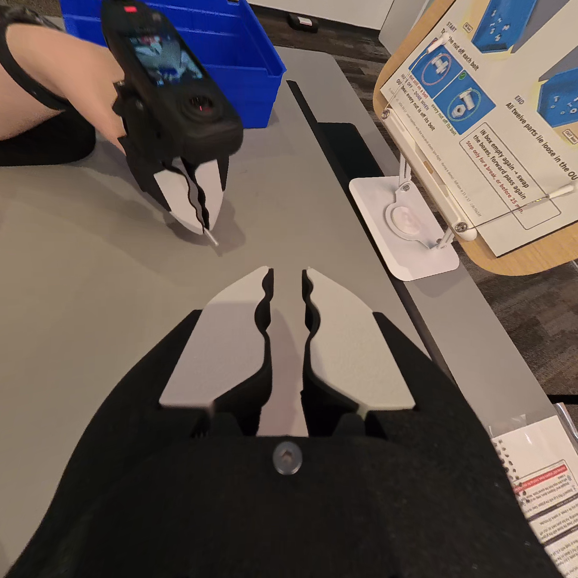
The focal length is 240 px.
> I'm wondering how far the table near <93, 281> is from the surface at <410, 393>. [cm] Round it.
35
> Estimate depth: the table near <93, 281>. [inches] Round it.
11
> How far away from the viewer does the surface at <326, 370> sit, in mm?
71
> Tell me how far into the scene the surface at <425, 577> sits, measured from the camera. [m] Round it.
0.04
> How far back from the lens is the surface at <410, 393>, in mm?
65
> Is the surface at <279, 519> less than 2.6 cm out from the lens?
No.
